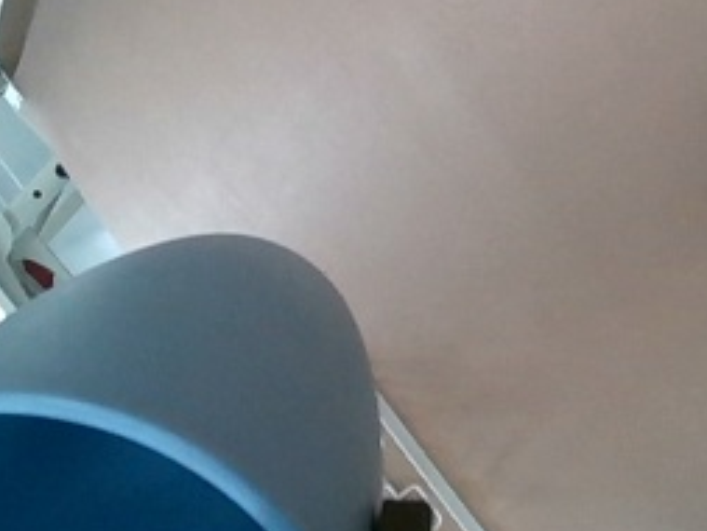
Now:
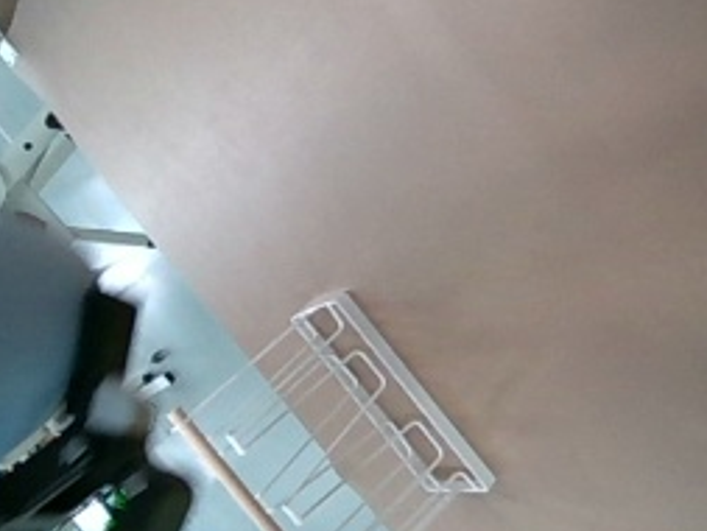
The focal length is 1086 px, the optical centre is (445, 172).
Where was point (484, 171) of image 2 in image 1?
[488, 225]
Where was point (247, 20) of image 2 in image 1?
[250, 66]
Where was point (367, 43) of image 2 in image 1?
[370, 89]
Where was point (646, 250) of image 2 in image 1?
[656, 310]
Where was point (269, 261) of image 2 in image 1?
hidden
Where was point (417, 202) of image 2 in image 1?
[420, 256]
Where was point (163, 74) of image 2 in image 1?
[166, 120]
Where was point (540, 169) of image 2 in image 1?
[546, 223]
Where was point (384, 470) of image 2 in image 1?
out of view
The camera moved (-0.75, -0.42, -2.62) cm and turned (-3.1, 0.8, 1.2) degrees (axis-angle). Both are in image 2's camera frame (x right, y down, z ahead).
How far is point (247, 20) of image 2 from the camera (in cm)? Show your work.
In image 1: (250, 66)
Lens distortion: small
With the camera's turn undone = (250, 66) rotated by (3.1, -0.8, -1.2) degrees = (230, 10)
Parallax in x = 230 - 247 = -17 px
Pixels from centre = 230 - 445 = -215 px
Depth = (focal length × move right - pixels from centre × move ahead) / parallax = (1086 × (-0.75) - (-215) × (-2.62)) / (-17) = (-814.5 - 563.3) / (-17) = -1377.8 / (-17) = 81.0 cm
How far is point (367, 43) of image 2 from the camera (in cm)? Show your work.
In image 1: (370, 89)
Lens distortion: small
With the camera's turn undone = (370, 89) rotated by (3.1, -0.8, -1.2) degrees = (352, 31)
Parallax in x = 352 - 367 = -15 px
Pixels from centre = 352 - 445 = -93 px
Depth = (focal length × move right - pixels from centre × move ahead) / parallax = (1086 × (-0.75) - (-93) × (-2.62)) / (-15) = (-814.5 - 243.66) / (-15) = -1058.16 / (-15) = 70.5 cm
